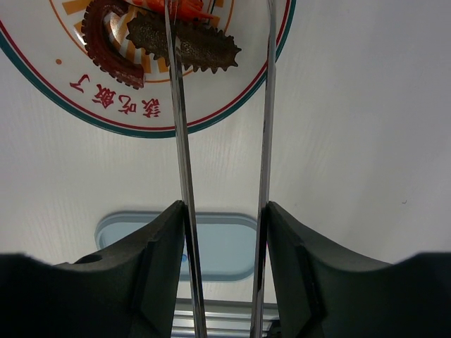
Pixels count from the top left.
What's the straight-line gap from fingertip to the flat pale-blue lid at (211, 246)? Report lengths in millimetres. Format: JSON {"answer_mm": 177}
